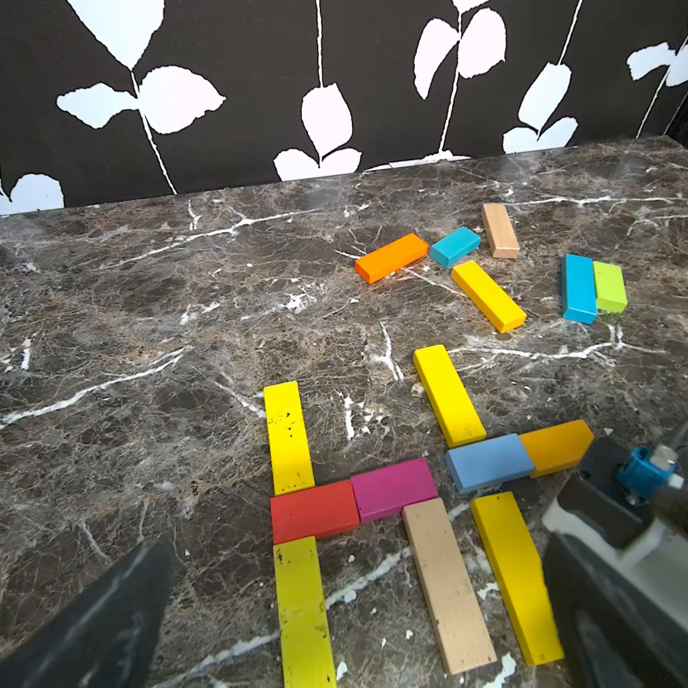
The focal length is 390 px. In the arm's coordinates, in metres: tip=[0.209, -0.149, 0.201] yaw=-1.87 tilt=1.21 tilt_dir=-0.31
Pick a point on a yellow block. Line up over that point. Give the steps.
Yellow block: pixel (301, 610)
Spot straight below the gripper: (344, 644)
Offset right in the image: about -0.027 m
Offset up in the image: about 0.015 m
Image right, in the arm's axes = (cos(yaw), sin(yaw)) = (cos(-1.87), sin(-1.87)) = (-0.295, -0.956)
Image up, in the arm's axes = (-sin(yaw), cos(yaw)) = (0.956, -0.295)
Move = offset right * image right + offset up * image up = -0.027 * (-0.295, -0.956) + 0.015 * (0.956, -0.295) = (0.022, 0.021) m
Goal = tip + move = (0.209, -0.149) + (0.022, 0.021) = (0.231, -0.128) m
Length of the move = sqrt(0.022^2 + 0.021^2) = 0.030 m
Lined up before the move (within 0.02 m)? 0.030 >= 0.02, so no
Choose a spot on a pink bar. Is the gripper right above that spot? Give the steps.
Pink bar: pixel (397, 485)
Spot straight below the gripper: (344, 644)
Offset right in the image: about 0.038 m
Offset up in the image: about 0.086 m
Image right, in the arm's axes = (cos(yaw), sin(yaw)) = (cos(-1.87), sin(-1.87)) = (-0.295, -0.956)
Image up, in the arm's axes = (-sin(yaw), cos(yaw)) = (0.956, -0.295)
Move = offset right * image right + offset up * image up = 0.038 * (-0.295, -0.956) + 0.086 * (0.956, -0.295) = (0.071, -0.062) m
Goal = tip + move = (0.209, -0.149) + (0.071, -0.062) = (0.280, -0.211) m
Length of the move = sqrt(0.071^2 + (-0.062)^2) = 0.094 m
Lined up (within 0.02 m)? 0.094 >= 0.02, so no
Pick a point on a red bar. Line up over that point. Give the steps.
Red bar: pixel (317, 512)
Spot straight below the gripper: (344, 644)
Offset right in the image: about -0.019 m
Offset up in the image: about 0.069 m
Image right, in the arm's axes = (cos(yaw), sin(yaw)) = (cos(-1.87), sin(-1.87)) = (-0.295, -0.956)
Image up, in the arm's axes = (-sin(yaw), cos(yaw)) = (0.956, -0.295)
Move = offset right * image right + offset up * image up = -0.019 * (-0.295, -0.956) + 0.069 * (0.956, -0.295) = (0.072, -0.002) m
Goal = tip + move = (0.209, -0.149) + (0.072, -0.002) = (0.281, -0.151) m
Length of the move = sqrt(0.072^2 + (-0.002)^2) = 0.072 m
Lined up before the move (within 0.02 m)? 0.072 >= 0.02, so no
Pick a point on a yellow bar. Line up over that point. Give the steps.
Yellow bar: pixel (458, 419)
Spot straight below the gripper: (344, 644)
Offset right in the image: about 0.093 m
Offset up in the image: about 0.139 m
Image right, in the arm's axes = (cos(yaw), sin(yaw)) = (cos(-1.87), sin(-1.87)) = (-0.295, -0.956)
Image up, in the arm's axes = (-sin(yaw), cos(yaw)) = (0.956, -0.295)
Move = offset right * image right + offset up * image up = 0.093 * (-0.295, -0.956) + 0.139 * (0.956, -0.295) = (0.105, -0.130) m
Goal = tip + move = (0.209, -0.149) + (0.105, -0.130) = (0.314, -0.279) m
Length of the move = sqrt(0.105^2 + (-0.130)^2) = 0.167 m
Lined up before the move (within 0.02 m)? 0.167 >= 0.02, so no
